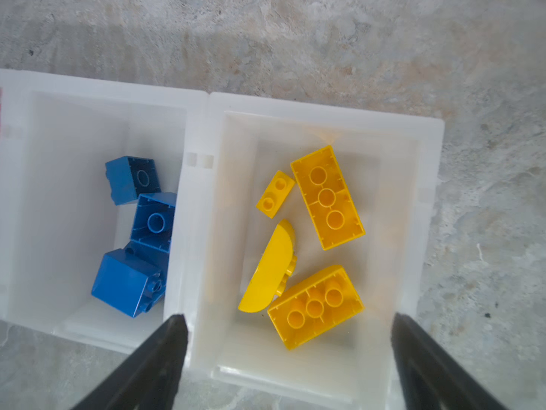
The estimated width of the yellow lego @ <316, 170> is 1.3 in.
